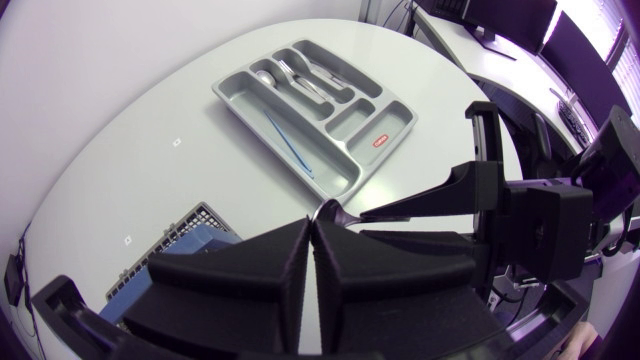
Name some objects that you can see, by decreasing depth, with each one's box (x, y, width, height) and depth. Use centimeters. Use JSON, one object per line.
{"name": "metal fork", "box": [278, 60, 55, 41], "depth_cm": 50.2}
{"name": "white desk", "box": [27, 20, 460, 291], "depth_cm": 42.2}
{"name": "gray cutlery tray", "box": [212, 40, 205, 162], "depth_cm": 38.6}
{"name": "gray plastic basket", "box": [105, 202, 130, 99], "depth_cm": 24.0}

